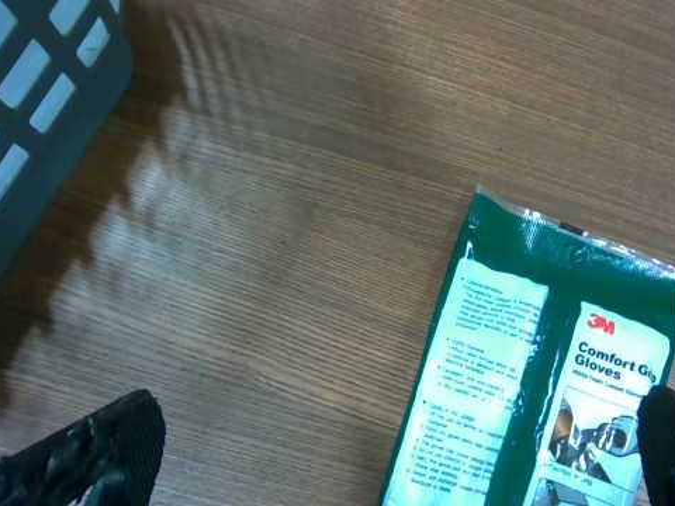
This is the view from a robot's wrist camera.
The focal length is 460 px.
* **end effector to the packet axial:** 122 mm
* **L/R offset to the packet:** right: 77 mm
